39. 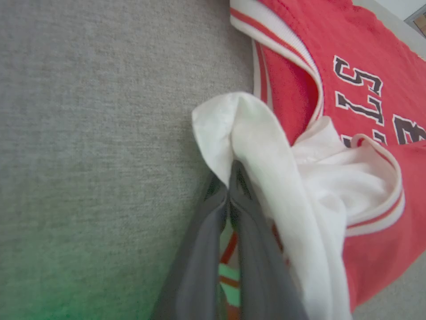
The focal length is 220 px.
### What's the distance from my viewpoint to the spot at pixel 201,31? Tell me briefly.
11.5 centimetres from the camera.

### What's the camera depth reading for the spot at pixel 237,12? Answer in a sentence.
The spot at pixel 237,12 sits about 11.0 centimetres away.

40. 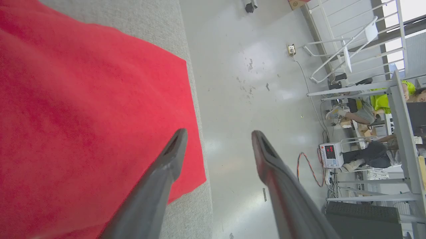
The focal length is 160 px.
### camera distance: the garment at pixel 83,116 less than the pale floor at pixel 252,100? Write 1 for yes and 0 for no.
1

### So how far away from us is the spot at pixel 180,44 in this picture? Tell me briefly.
21.4 centimetres or so.

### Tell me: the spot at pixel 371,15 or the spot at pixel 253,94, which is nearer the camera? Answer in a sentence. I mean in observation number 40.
The spot at pixel 253,94 is closer to the camera.

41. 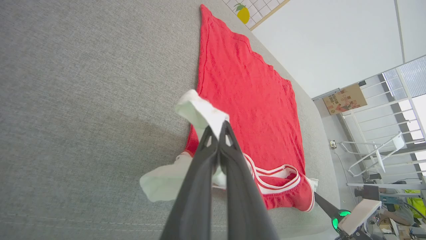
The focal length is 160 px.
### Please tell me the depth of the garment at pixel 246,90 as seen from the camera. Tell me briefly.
About 30.2 centimetres.

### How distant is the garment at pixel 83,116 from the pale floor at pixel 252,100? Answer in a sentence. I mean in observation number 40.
It comes to 97.4 centimetres.

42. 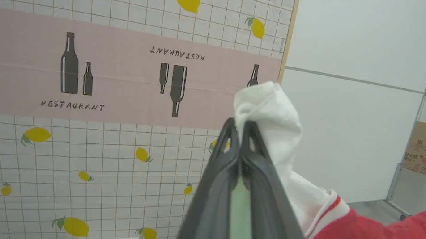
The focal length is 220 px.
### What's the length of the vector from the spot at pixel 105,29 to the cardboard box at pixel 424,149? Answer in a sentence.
That's roughly 302.0 centimetres.

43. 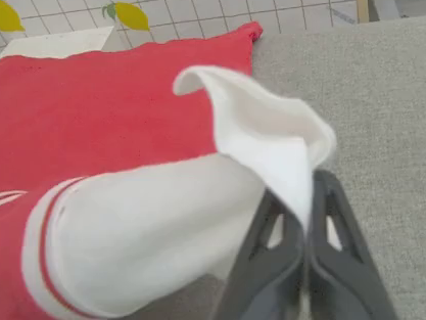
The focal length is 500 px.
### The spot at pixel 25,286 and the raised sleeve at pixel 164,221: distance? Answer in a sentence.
My estimate is 5.5 centimetres.

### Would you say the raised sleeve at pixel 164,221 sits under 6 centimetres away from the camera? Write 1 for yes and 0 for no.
0

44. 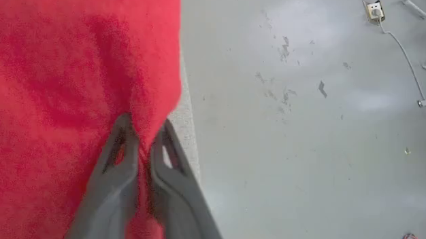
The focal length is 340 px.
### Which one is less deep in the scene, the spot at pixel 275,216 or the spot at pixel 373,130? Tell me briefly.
Going with the spot at pixel 275,216.

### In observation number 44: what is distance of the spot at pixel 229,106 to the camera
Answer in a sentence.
Its depth is about 95.0 centimetres.

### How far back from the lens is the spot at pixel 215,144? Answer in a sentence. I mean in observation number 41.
It's roughly 8.0 centimetres from the lens.

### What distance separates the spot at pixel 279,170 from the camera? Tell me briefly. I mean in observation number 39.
Somewhere near 7.9 centimetres.

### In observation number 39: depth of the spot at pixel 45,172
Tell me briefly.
7.3 centimetres.

